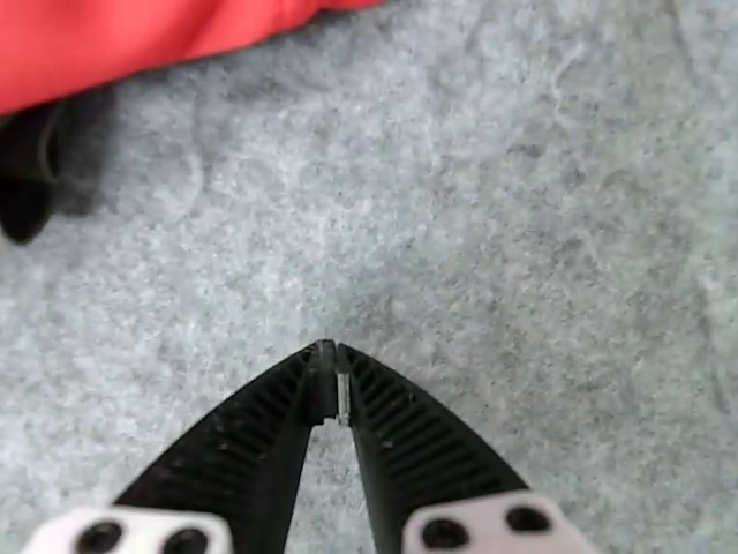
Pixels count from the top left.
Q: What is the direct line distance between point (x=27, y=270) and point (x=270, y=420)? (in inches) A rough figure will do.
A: 3 inches
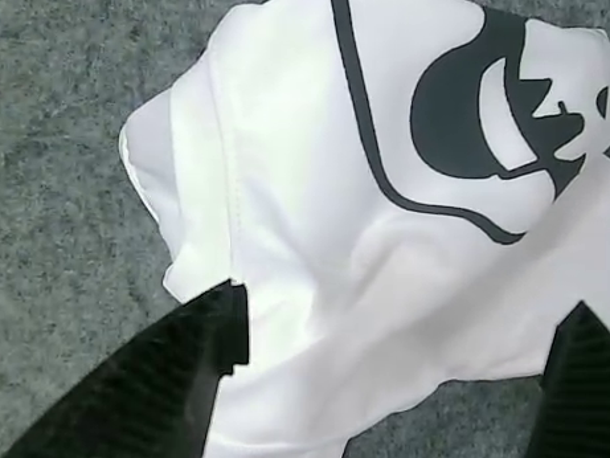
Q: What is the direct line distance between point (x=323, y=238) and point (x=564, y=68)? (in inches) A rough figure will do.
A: 3 inches
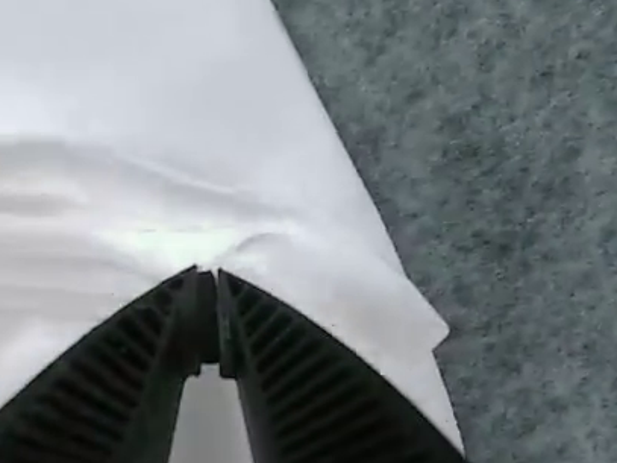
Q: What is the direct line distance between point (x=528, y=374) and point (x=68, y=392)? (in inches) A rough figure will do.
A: 5 inches
